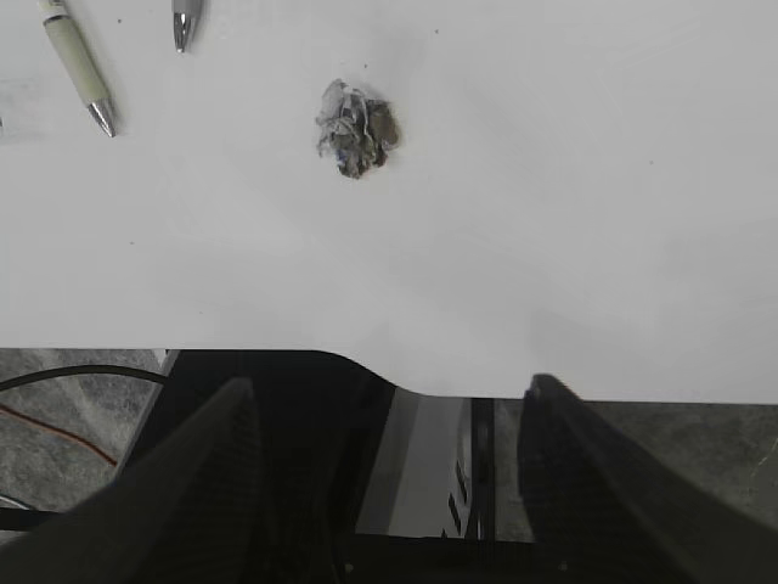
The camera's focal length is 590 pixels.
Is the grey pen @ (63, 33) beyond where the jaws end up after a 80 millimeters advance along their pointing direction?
Yes
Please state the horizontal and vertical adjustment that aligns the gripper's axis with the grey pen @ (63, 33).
Left by 0.141 meters, up by 0.058 meters
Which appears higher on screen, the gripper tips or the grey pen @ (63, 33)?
The grey pen @ (63, 33)
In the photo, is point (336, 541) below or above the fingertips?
Below
